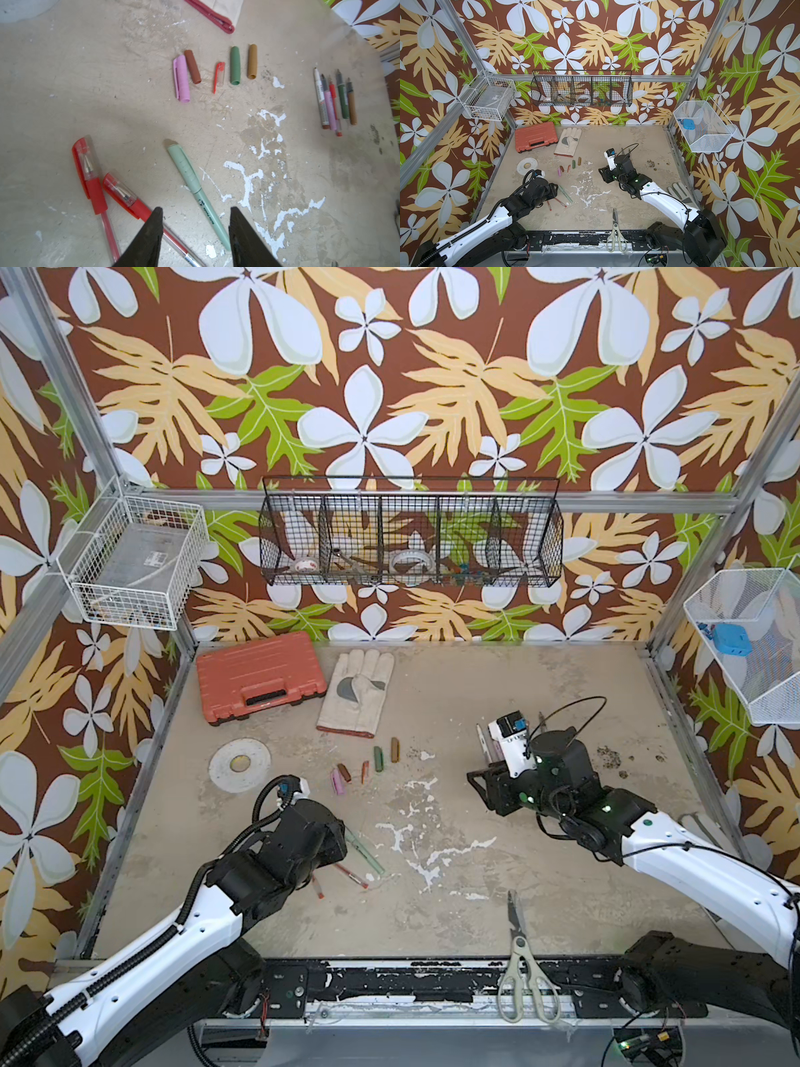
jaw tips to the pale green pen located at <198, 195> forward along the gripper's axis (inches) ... 2
